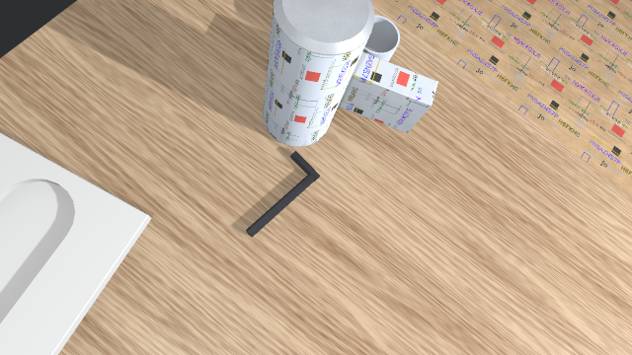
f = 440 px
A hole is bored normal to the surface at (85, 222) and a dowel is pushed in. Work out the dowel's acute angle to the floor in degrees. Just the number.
90
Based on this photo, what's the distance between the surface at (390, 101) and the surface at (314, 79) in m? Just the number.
0.100
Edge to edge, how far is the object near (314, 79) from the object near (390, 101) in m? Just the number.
0.004
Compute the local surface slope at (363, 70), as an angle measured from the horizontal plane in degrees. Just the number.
0
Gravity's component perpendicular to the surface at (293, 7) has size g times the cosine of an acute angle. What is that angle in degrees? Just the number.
0
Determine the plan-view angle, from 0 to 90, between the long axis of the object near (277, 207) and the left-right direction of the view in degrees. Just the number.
45
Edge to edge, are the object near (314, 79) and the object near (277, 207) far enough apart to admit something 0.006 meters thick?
Nope.
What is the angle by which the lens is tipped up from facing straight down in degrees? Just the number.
20
